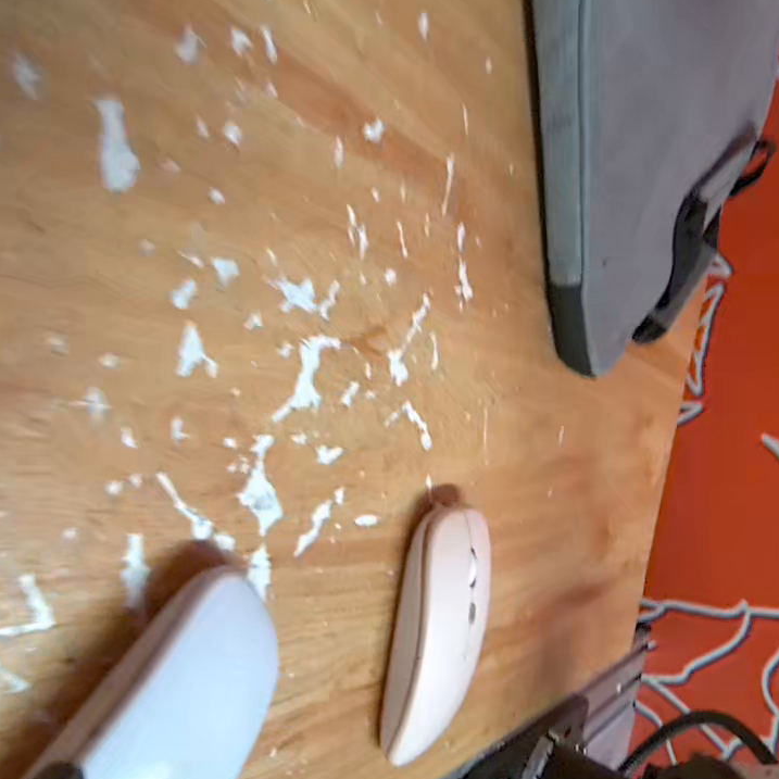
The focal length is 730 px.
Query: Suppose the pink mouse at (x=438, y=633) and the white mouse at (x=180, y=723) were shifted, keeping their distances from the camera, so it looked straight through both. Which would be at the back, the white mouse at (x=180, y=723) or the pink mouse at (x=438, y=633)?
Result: the pink mouse
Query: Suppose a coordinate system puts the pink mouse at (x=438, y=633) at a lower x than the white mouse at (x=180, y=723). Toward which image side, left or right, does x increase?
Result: left
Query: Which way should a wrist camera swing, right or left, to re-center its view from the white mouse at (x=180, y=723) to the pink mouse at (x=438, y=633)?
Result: right
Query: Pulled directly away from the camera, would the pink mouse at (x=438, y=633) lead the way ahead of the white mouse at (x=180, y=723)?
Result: yes
